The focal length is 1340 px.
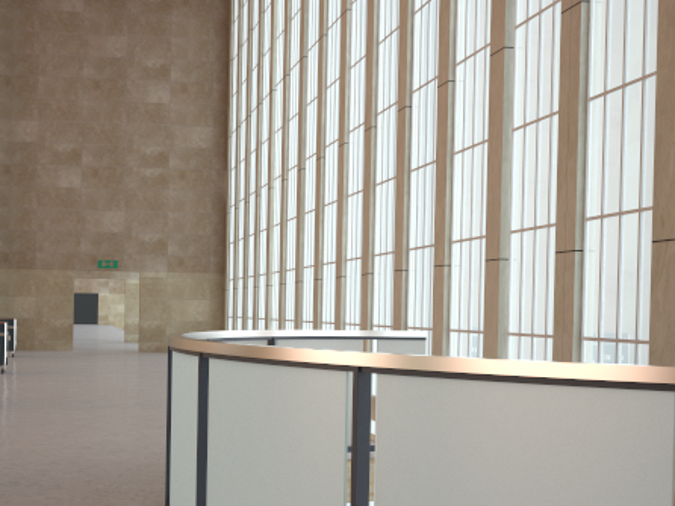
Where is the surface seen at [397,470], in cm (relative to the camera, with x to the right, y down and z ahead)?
(35, 127, 782)

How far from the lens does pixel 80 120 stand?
6109 cm

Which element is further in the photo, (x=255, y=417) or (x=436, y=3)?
(x=436, y=3)

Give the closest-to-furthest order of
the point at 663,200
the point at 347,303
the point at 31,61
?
the point at 663,200
the point at 347,303
the point at 31,61

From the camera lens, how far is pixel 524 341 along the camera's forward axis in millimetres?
21655

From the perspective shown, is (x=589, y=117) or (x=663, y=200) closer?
(x=663, y=200)

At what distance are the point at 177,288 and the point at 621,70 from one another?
4494 centimetres

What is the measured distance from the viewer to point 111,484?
49.2ft

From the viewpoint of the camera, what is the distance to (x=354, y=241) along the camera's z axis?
34621mm

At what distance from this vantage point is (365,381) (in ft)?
26.6

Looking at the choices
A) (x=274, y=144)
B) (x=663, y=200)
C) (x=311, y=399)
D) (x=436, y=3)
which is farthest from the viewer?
(x=274, y=144)

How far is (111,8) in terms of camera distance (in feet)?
202

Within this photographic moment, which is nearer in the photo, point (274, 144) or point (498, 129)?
point (498, 129)

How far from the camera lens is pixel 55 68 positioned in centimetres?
6097

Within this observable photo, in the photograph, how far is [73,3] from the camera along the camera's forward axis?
61.2 metres

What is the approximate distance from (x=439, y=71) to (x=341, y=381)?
19.0 metres

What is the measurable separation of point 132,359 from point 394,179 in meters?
24.0

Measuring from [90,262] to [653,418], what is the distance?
183 ft

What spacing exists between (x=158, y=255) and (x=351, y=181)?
2776cm

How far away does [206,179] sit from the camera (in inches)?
2447

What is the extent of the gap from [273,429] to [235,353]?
0.71 m

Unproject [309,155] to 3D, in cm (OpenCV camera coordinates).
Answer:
(-88, -297, 4142)

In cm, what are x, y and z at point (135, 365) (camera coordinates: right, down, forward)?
(-708, 394, 4642)
